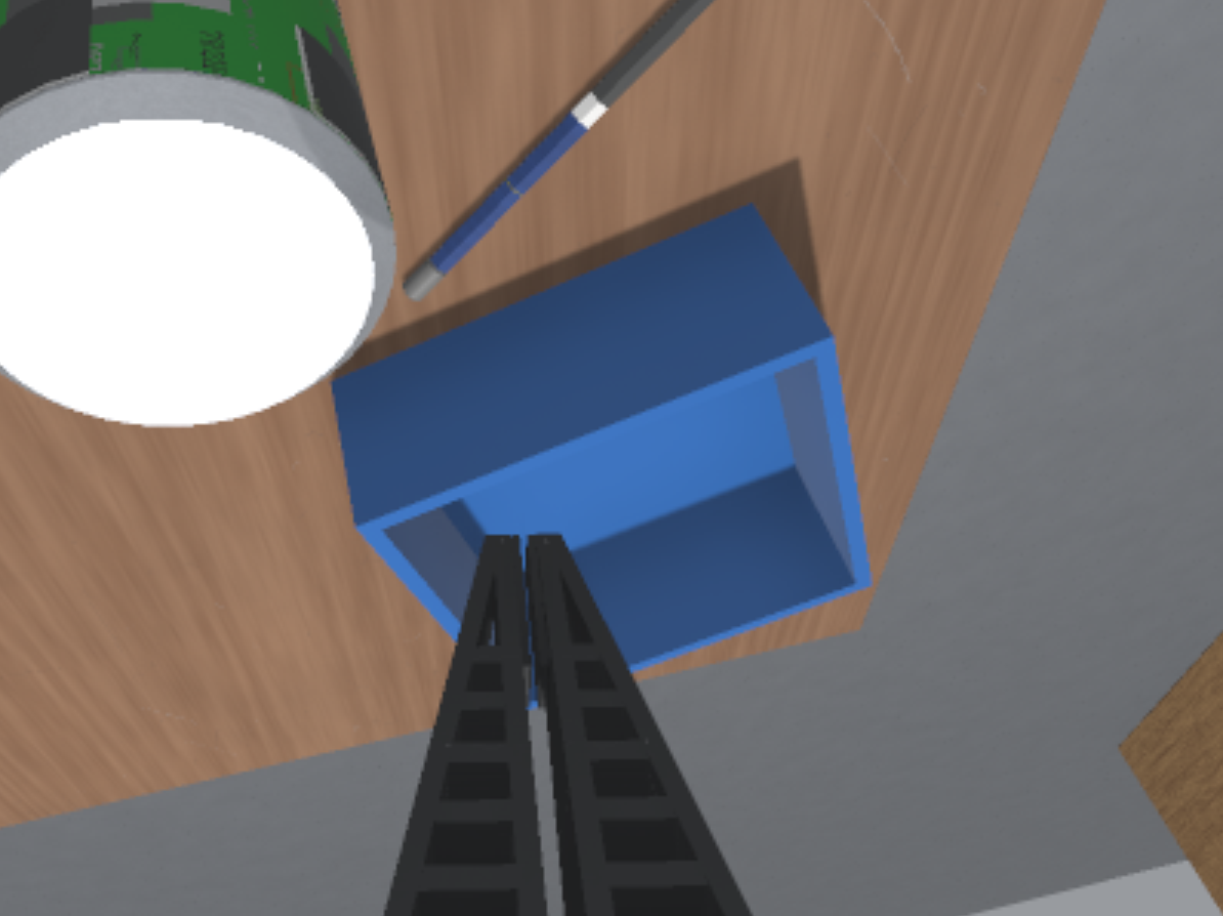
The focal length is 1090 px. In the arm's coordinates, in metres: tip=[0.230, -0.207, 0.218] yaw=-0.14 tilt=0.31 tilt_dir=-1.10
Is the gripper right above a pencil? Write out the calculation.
Pencil: at (582, 118)
Going straight down, the gripper lands at: (365, 6)
Gap right in the picture ≈ 0.054 m
Gap up in the picture ≈ -0.035 m
Picture right, in the arm's axes = (cos(yaw), sin(yaw)) = (cos(-0.14), sin(-0.14)) = (0.990, -0.140)
Picture up, in the arm's axes = (-sin(yaw), cos(yaw)) = (0.140, 0.990)
Move = gap right * picture right + gap up * picture up = 0.054 * (0.990, -0.140) + (-0.035) * (0.140, 0.990) = (0.049, -0.042) m
Target = tip + move = (0.230, -0.207) + (0.049, -0.042) = (0.279, -0.249) m
Distance to move = sqrt(0.049^2 + (-0.042)^2) = 0.065 m
Lined up (within 0.02 m)? 0.065 >= 0.02, so no
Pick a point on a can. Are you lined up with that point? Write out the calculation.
Can: at (158, 142)
Going straight down, the gripper lands at: (365, 6)
Gap right in the picture ≈ -0.041 m
Gap up in the picture ≈ 0.050 m (measured parallel to the ground, though from here the point appears below the landing spot)
Picture right, in the arm's axes = (cos(yaw), sin(yaw)) = (cos(-0.14), sin(-0.14)) = (0.990, -0.140)
Picture up, in the arm's axes = (-sin(yaw), cos(yaw)) = (0.140, 0.990)
Move = gap right * picture right + gap up * picture up = -0.041 * (0.990, -0.140) + 0.050 * (0.140, 0.990) = (-0.034, 0.055) m
Target = tip + move = (0.230, -0.207) + (-0.034, 0.055) = (0.196, -0.152) m
Distance to move = sqrt((-0.034)^2 + 0.055^2) = 0.065 m
Lined up (within 0.02 m)? 0.065 >= 0.02, so no
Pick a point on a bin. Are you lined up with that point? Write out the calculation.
Bin: at (646, 499)
Going straight down, the gripper lands at: (365, 6)
Gap right in the picture ≈ 0.099 m
Gap up in the picture ≈ -0.220 m
Picture right, in the arm's axes = (cos(yaw), sin(yaw)) = (cos(-0.14), sin(-0.14)) = (0.990, -0.140)
Picture up, in the arm's axes = (-sin(yaw), cos(yaw)) = (0.140, 0.990)
Move = gap right * picture right + gap up * picture up = 0.099 * (0.990, -0.140) + (-0.220) * (0.140, 0.990) = (0.067, -0.232) m
Target = tip + move = (0.230, -0.207) + (0.067, -0.232) = (0.297, -0.439) m
Distance to move = sqrt(0.067^2 + (-0.232)^2) = 0.241 m
Lined up (within 0.02 m)? 0.241 >= 0.02, so no
